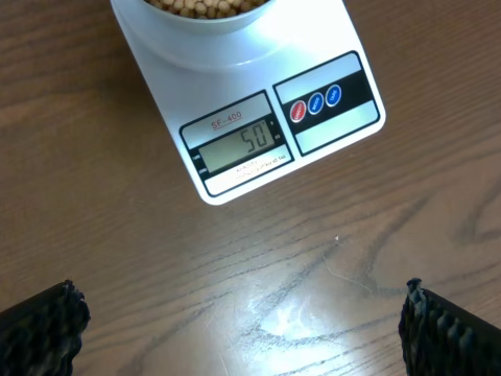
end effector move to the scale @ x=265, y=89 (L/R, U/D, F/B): Right by 0.5 inches, up by 1.2 inches and forward by 6.9 inches
